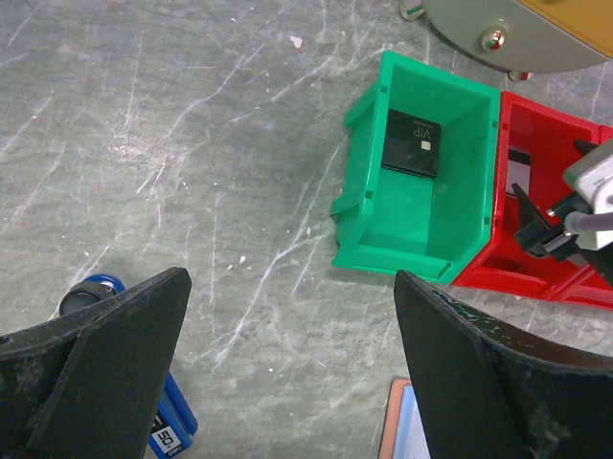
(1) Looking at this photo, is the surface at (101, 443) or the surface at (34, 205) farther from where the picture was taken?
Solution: The surface at (34, 205), I'd say.
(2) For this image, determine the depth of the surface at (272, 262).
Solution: The depth is 0.34 m.
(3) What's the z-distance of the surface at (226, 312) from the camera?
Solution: About 0.33 m from the camera.
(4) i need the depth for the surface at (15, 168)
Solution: I'd estimate 0.29 m.
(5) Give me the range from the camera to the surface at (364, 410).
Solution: Roughly 0.35 m.
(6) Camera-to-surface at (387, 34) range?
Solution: Depth: 0.40 m.
